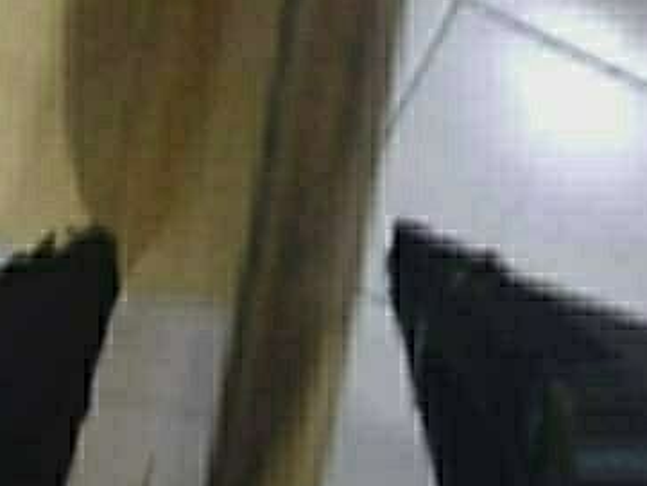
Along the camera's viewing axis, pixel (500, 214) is 0.898 m out.
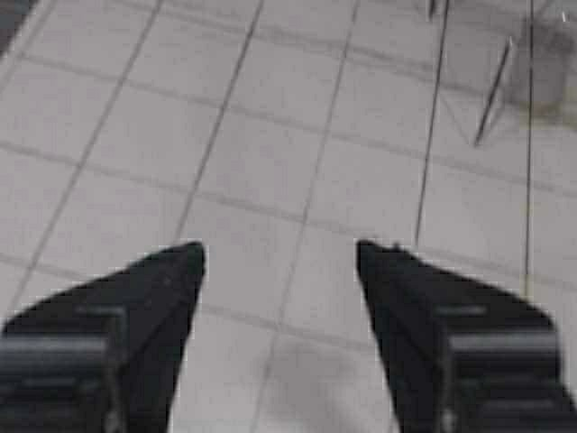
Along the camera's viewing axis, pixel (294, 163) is 1.456 m out.
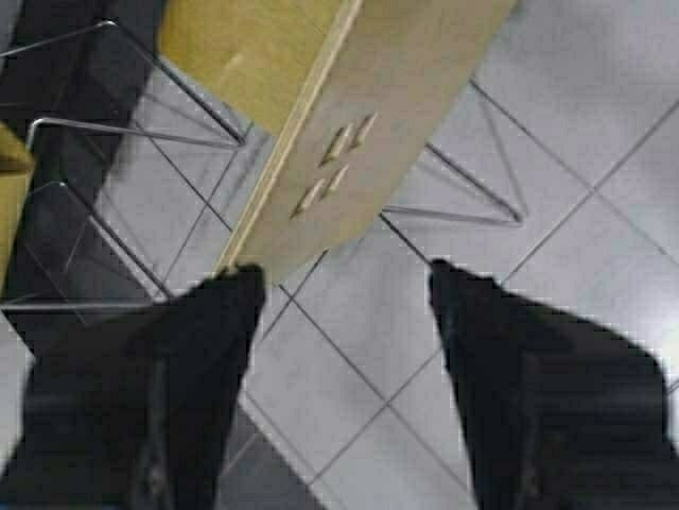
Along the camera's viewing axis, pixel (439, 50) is 0.452 m out.
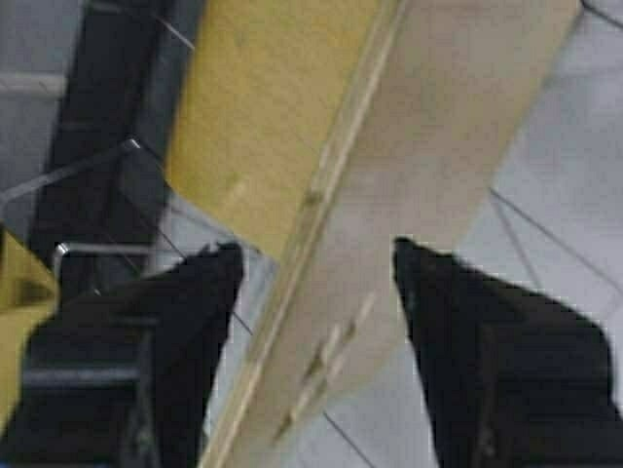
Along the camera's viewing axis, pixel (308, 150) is 0.637 m out.
